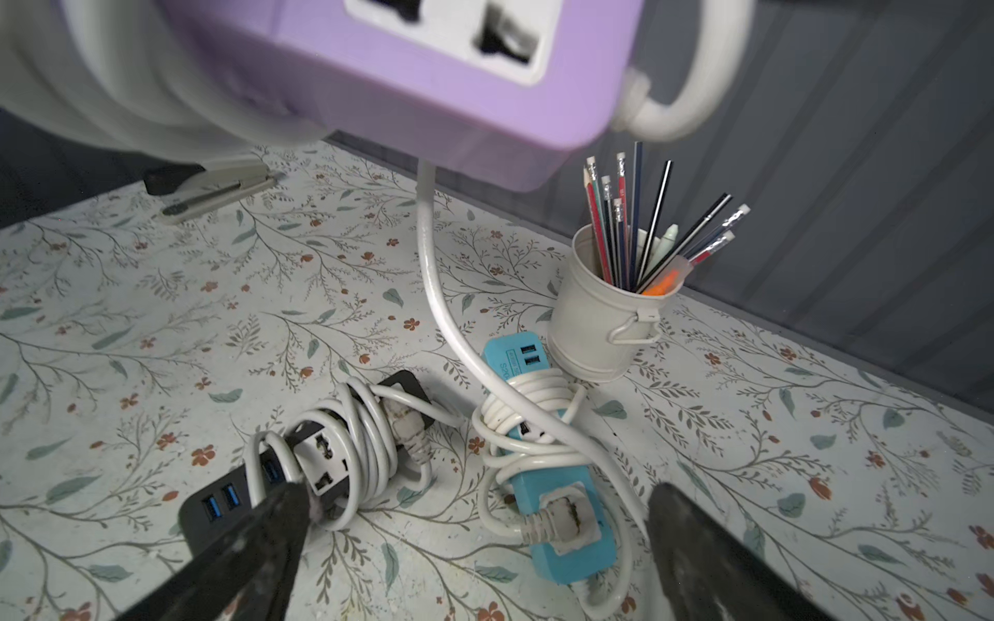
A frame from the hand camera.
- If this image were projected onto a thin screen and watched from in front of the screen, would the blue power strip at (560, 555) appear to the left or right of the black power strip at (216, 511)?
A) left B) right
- B
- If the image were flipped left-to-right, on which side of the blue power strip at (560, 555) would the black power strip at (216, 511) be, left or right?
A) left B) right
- B
